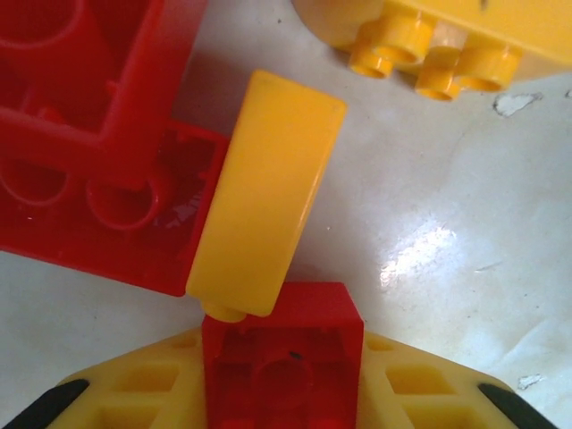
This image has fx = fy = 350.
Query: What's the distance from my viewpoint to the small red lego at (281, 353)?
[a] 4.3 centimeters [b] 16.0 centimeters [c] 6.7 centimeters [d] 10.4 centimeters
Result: c
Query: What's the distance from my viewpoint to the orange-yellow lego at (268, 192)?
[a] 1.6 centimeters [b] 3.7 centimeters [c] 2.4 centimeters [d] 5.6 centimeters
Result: d
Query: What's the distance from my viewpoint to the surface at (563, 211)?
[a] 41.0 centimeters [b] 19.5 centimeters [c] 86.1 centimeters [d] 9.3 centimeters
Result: d
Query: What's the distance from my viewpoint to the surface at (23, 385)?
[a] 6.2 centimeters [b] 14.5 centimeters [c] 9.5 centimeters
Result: c
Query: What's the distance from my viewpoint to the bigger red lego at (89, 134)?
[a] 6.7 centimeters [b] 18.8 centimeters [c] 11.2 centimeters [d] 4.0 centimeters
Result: d
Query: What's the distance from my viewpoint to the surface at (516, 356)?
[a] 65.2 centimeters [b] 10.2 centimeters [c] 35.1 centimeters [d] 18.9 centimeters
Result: b
